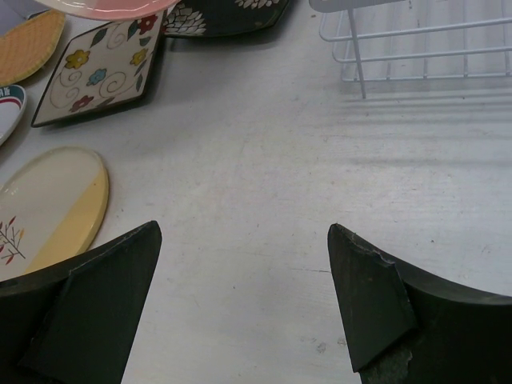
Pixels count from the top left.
To bring the tool in line with the rack near <426, 42>, nudge it right.
Relative to the end effector, the plate near <54, 199> falls on the left.
The forward distance from the fingertips along the gripper's pointing direction to the plate near <54, 199> is 162 millimetres.
